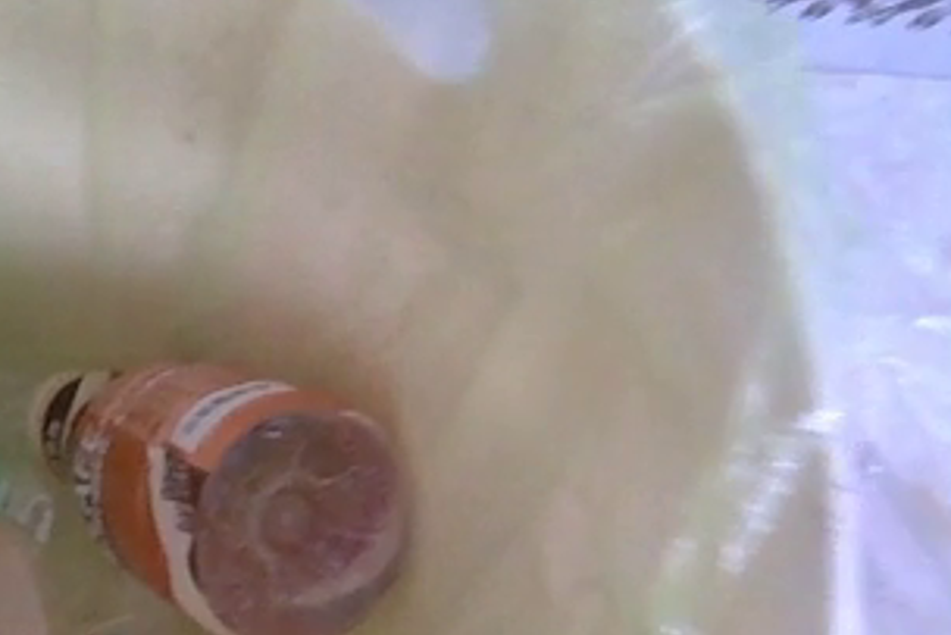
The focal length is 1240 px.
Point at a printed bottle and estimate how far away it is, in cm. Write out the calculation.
Position in the image: (245, 495)
Edges: (187, 610), (245, 376)
Size in the image = sqrt((245 - 187)^2 + (610 - 376)^2) = 241 px
Real size ≈ 5.5 cm
Distance = focal length * real size / size in the image = 1240 * 5.5 / 241 = 28.3 cm
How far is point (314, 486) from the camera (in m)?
0.275
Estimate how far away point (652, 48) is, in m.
0.174
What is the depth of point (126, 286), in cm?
33.0
